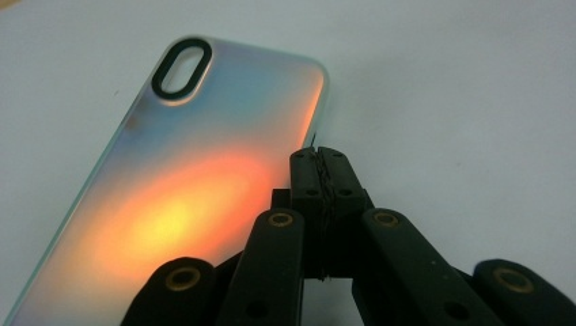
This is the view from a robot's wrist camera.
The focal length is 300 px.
### Need depth of the iridescent phone case at pixel x=205, y=155 from the camera. [mm] Number only.
119

### From where the camera is, is point x=363, y=311 the more distant one compared to point x=14, y=194?
no

### Taking depth into account, what's the distance between the iridescent phone case at pixel x=205, y=155 and point x=261, y=200 in mm? Number only.
30

### Which one is deeper in the image, point x=23, y=160 or point x=374, y=228?
point x=23, y=160

